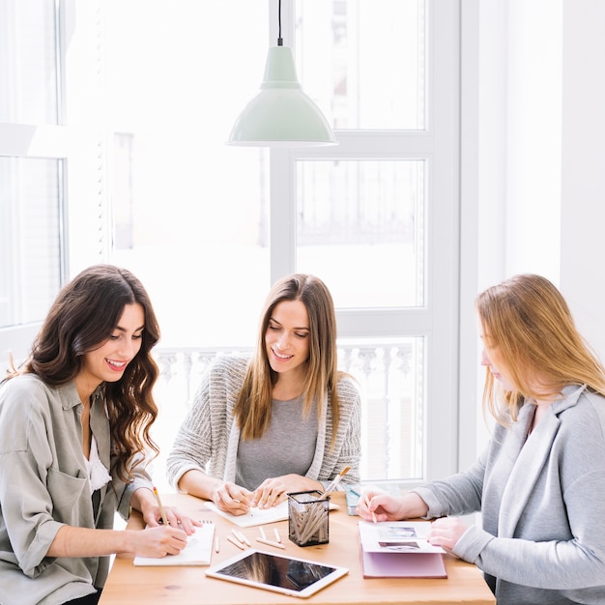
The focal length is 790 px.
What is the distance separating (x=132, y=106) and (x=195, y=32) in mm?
775

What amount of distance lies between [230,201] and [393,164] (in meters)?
1.69

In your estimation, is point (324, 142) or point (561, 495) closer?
point (561, 495)

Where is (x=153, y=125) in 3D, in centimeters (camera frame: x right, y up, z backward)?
(-82, 97, -433)

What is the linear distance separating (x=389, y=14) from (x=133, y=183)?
2137mm

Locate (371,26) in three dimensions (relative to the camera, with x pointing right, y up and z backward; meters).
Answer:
(0.26, 1.06, -3.03)

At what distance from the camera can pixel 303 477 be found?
6.91 ft

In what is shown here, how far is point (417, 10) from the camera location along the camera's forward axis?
3.03m

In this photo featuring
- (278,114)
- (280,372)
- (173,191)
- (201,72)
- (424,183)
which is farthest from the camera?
(173,191)

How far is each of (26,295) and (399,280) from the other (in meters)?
1.41

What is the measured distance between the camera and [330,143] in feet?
6.72

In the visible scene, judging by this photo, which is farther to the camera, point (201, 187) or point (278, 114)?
point (201, 187)

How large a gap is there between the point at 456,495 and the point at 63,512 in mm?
927

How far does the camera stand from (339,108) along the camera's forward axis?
3025 mm

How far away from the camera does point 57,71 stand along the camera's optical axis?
263 cm

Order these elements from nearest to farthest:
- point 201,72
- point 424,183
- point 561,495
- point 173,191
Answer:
point 561,495 < point 424,183 < point 201,72 < point 173,191

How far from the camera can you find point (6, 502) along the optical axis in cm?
160

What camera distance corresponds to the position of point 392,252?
123 inches

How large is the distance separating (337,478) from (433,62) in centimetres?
174

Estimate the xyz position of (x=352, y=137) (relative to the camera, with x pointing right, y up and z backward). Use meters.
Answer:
(0.19, 0.62, -3.00)

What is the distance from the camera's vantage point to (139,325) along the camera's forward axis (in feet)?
6.15

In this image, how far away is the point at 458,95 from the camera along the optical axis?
2990 millimetres
